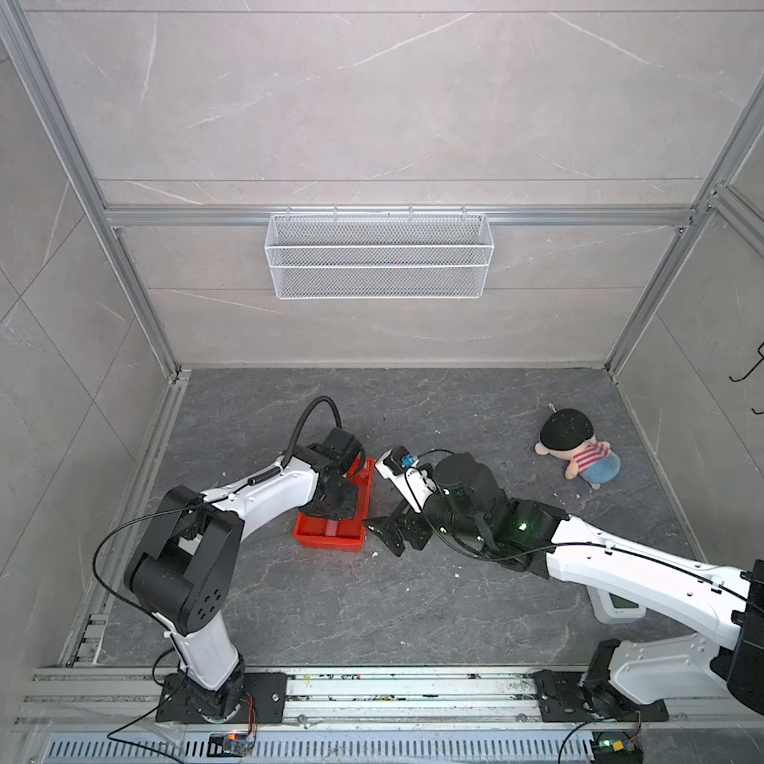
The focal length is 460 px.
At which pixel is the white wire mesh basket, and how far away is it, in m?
(456, 263), 0.900 m
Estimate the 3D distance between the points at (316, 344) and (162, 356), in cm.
41.0
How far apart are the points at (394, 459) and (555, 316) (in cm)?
73.7
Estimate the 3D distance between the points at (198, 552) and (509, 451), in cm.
76.9
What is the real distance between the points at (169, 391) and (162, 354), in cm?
10.1
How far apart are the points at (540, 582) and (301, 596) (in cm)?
45.0
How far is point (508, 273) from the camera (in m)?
1.06
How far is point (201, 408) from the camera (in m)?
1.15
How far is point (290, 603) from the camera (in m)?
0.85
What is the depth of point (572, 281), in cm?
107.9
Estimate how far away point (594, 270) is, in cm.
106.2
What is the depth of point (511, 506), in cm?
60.2
